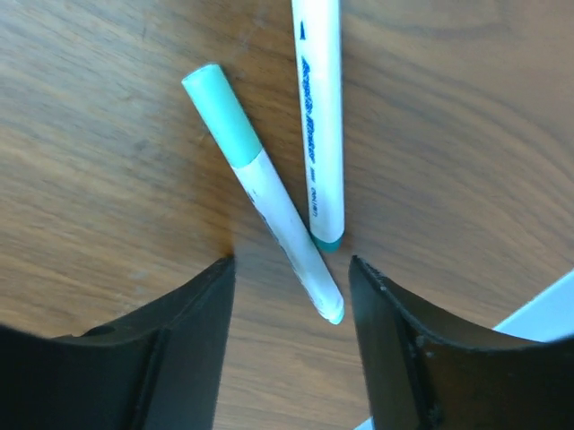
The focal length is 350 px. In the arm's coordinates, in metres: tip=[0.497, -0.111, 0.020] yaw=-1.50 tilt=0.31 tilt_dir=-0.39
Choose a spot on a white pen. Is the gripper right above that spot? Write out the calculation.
White pen: pixel (212, 94)
Going straight down, the gripper lands at: (290, 262)
Error right in the picture ~ -0.024 m
Error up in the picture ~ 0.072 m
Picture right, in the arm's axes = (cos(yaw), sin(yaw)) = (cos(-1.50), sin(-1.50)) = (0.071, -0.997)
Picture up, in the arm's axes = (-sin(yaw), cos(yaw)) = (0.997, 0.071)
Move = error right * picture right + error up * picture up = -0.024 * (0.071, -0.997) + 0.072 * (0.997, 0.071) = (0.070, 0.029) m
Goal = tip + move = (0.497, -0.111) + (0.070, 0.029) = (0.567, -0.082) m
Distance to move = sqrt(0.070**2 + 0.029**2) = 0.076 m
Lined up (within 0.02 m)? 0.076 >= 0.02, so no
